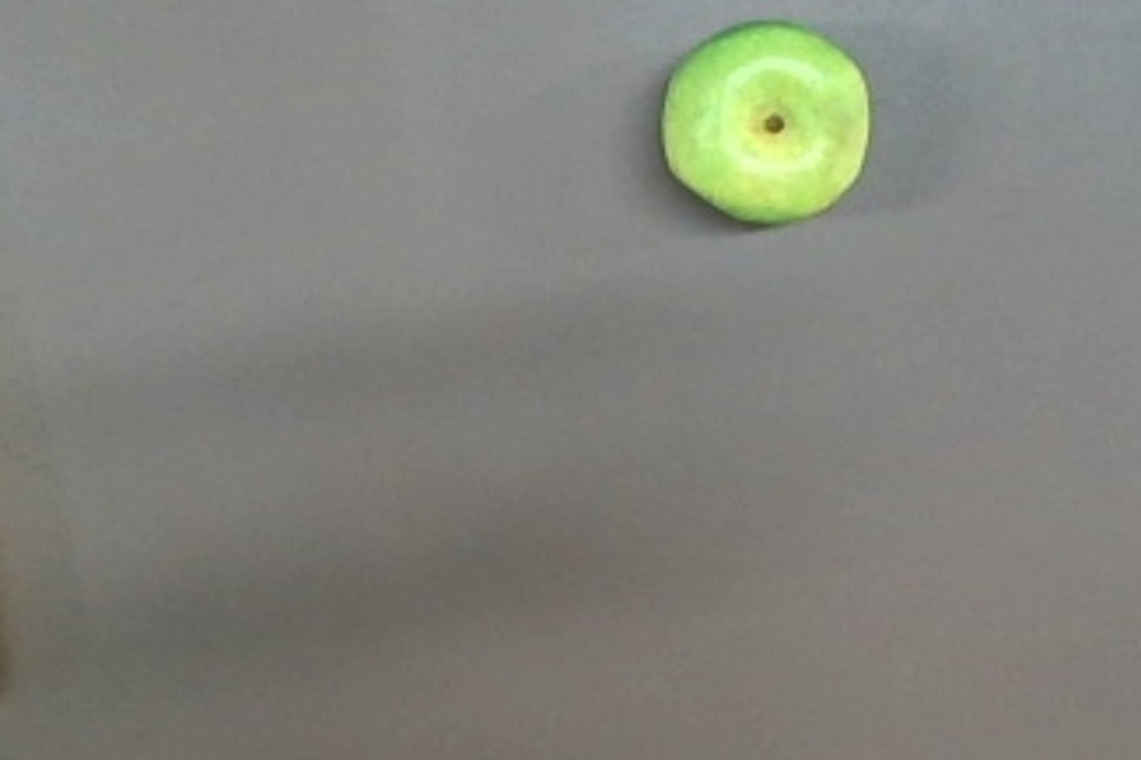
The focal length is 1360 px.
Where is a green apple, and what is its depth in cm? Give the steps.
Position in the image: (764, 127)
Edges: (663, 122), (869, 122)
Span in pixels = 869 - 663 = 206 px
Physical span ≈ 7.7 cm
Distance = focal length × physical span / span in pixels = 1360 × 7.7 / 206 = 50.8 cm
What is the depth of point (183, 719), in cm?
62.4
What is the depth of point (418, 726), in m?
0.622
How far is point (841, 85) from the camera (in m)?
0.501
